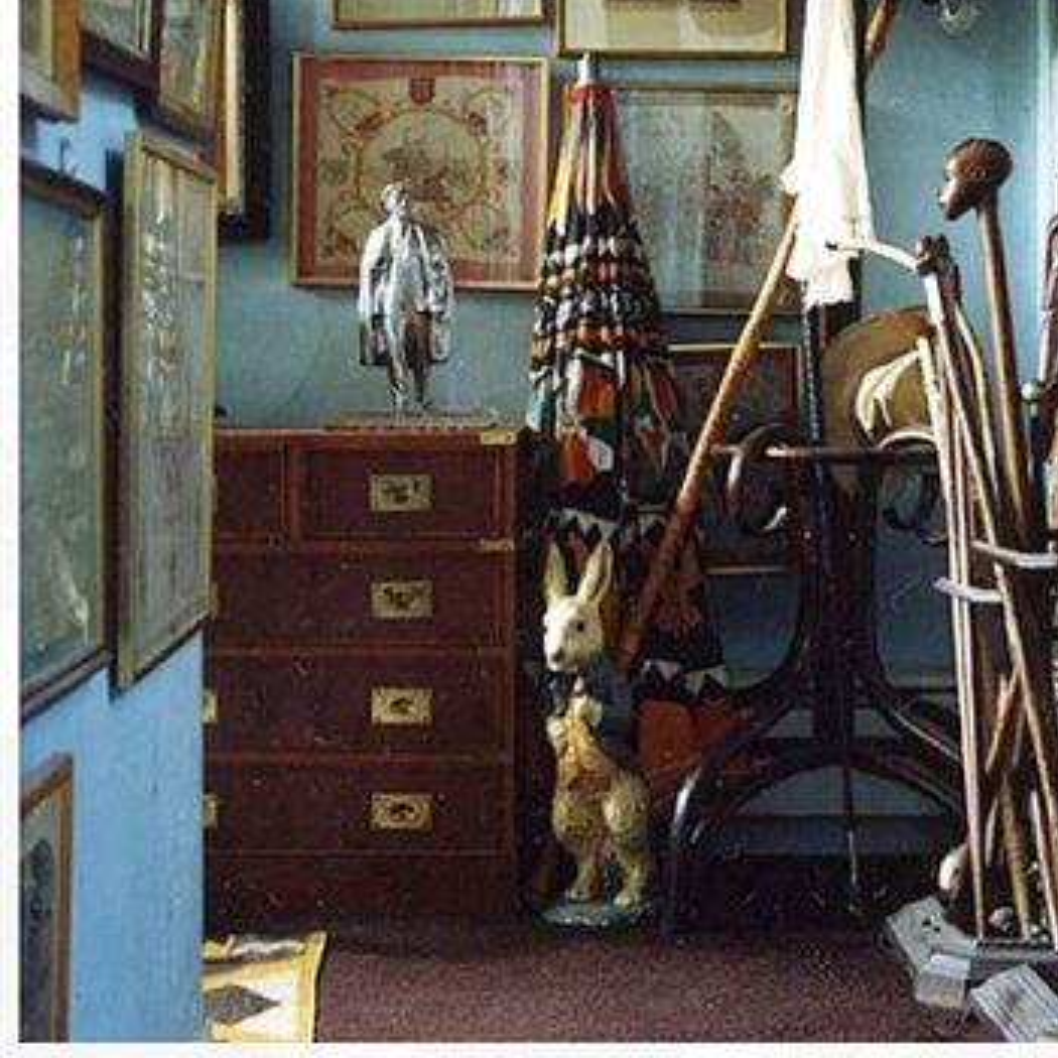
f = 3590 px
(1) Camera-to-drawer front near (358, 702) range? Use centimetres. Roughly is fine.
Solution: 479 centimetres
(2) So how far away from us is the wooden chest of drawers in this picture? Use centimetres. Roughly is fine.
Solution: 484 centimetres
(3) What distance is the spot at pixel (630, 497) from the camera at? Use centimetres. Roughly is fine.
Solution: 475 centimetres
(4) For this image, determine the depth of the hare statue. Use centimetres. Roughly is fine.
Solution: 474 centimetres
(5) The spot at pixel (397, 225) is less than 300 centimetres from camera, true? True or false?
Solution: False
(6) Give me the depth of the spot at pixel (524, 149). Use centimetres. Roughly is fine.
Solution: 463 centimetres
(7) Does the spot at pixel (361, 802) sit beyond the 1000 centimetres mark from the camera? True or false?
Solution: False
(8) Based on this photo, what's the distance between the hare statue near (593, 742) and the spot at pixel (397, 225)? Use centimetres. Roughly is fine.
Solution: 74 centimetres
